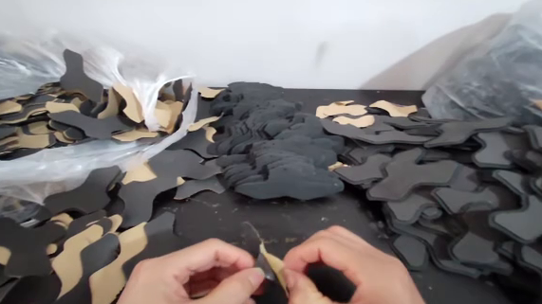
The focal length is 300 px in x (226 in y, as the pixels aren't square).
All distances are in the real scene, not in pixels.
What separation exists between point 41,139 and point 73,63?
132 millimetres

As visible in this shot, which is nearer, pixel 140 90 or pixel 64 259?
pixel 64 259

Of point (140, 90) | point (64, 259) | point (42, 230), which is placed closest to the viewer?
point (64, 259)

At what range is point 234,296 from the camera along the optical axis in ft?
0.659

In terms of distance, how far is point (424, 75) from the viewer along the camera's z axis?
24.18 inches

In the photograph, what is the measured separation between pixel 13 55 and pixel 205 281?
40.0 centimetres

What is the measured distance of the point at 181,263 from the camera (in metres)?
0.206

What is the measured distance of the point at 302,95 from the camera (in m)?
0.553

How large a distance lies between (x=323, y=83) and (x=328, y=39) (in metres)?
0.106

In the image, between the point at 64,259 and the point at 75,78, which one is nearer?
the point at 64,259

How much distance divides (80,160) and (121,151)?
0.052m

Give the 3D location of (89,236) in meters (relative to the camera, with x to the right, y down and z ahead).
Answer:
(-0.173, 0.105, 0.286)

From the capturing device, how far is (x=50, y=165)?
0.293 meters

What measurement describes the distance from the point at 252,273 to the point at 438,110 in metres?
0.480

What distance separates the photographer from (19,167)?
0.266 m

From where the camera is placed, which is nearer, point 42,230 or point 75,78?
point 42,230

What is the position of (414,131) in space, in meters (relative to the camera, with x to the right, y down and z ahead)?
(0.203, -0.041, 0.436)

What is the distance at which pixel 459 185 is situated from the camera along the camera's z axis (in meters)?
0.332

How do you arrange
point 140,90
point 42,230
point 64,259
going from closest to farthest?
point 64,259, point 42,230, point 140,90

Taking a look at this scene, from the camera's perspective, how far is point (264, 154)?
355mm

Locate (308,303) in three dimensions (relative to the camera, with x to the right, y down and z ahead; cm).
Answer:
(2.3, 12.6, 20.4)

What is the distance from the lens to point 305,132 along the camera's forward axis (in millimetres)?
394

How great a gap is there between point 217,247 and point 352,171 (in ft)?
0.733
